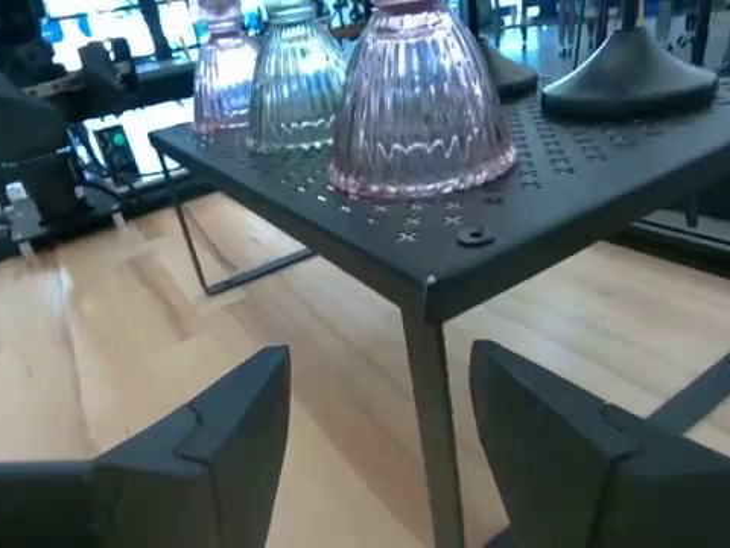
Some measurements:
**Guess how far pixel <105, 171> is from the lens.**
0.650 m

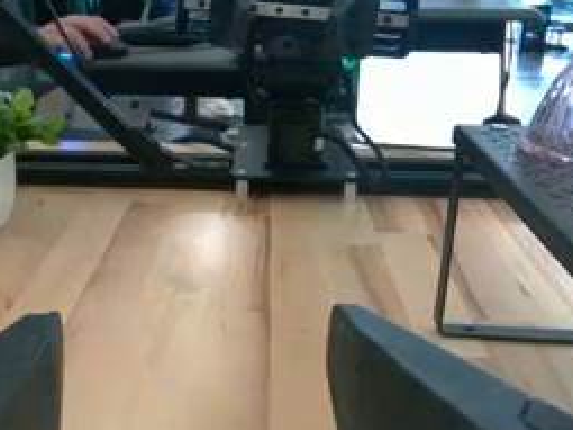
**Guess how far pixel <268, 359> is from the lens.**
0.466 m

